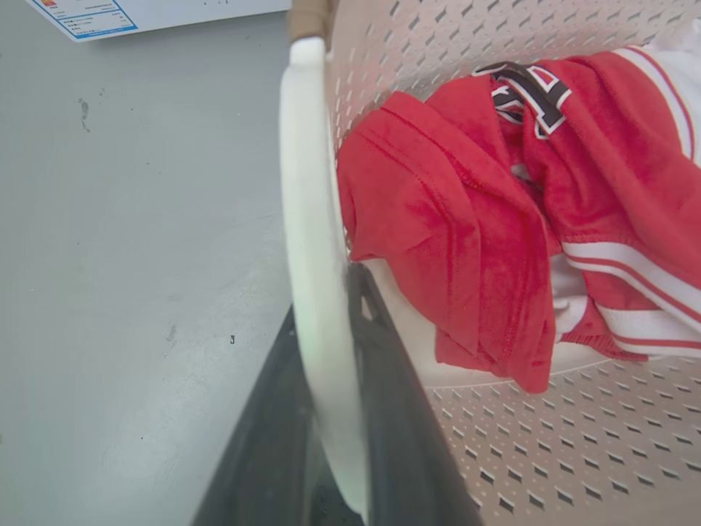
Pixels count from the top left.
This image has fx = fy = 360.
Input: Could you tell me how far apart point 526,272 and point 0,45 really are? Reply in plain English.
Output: My estimate is 619 millimeters.
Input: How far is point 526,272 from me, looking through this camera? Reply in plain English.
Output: 216 millimeters or so.
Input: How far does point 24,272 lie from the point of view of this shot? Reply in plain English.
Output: It's 399 millimeters away.
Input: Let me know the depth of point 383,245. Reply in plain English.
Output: The depth is 214 millimeters.
